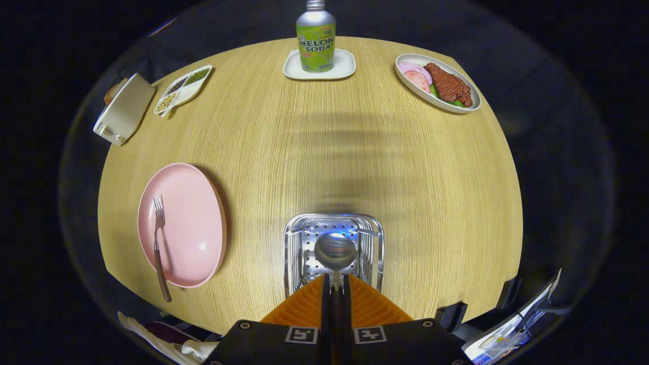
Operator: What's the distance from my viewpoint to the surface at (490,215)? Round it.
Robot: Approximately 9 inches.
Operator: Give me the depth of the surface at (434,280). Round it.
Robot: Roughly 8 inches.
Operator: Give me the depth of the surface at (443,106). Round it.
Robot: It's about 10 inches away.
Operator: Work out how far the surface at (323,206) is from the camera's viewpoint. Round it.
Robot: The depth is 9 inches.
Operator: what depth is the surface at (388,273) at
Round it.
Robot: It's roughly 8 inches from the lens.
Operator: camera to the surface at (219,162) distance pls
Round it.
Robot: About 10 inches.
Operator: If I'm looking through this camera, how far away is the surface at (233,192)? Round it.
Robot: Around 9 inches.
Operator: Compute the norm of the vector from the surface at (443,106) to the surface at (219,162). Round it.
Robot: It comes to 15 inches.
